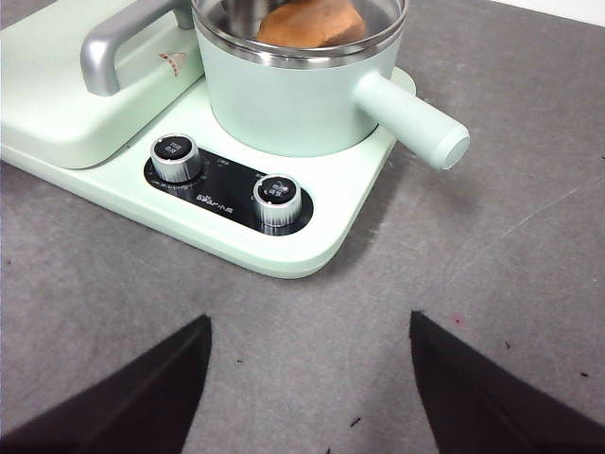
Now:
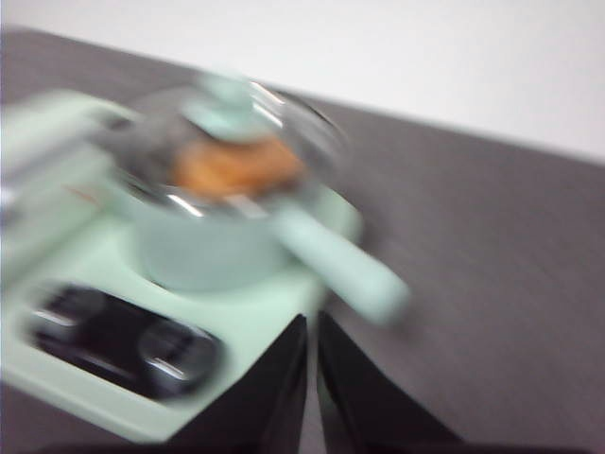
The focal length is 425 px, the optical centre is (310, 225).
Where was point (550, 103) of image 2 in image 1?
out of view
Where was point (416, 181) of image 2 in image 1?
[474, 60]
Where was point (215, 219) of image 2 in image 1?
[294, 70]
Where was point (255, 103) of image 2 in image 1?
out of view
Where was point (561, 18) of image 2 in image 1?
out of view
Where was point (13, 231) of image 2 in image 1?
[116, 87]
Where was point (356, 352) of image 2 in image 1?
on the gripper
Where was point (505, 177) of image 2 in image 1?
[566, 58]
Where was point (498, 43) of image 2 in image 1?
out of view
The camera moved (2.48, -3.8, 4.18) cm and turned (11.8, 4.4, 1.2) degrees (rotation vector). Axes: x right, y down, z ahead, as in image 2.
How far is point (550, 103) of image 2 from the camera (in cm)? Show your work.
Same point in image 1: out of view, so can't triangulate
Depth by eye ~ 59.6 cm
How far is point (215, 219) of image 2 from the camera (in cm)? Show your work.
Same point in image 1: (294, 70)
Lens distortion: small
Corrected for the turn = (294, 70) rotated by (-11.8, -4.4, -1.2) degrees = (260, 164)
Shift in y = 164 - 219 = -55 px
Pixels from centre = 164 - 225 = -61 px
Depth = (focal length * move down - pixels from centre * move ahead) / shift = (425 * (-3.8) - (-61) * 4.18) / (-55) = (-1615 - (-254.98)) / (-55) = -1360.02 / (-55) = 24.7 cm
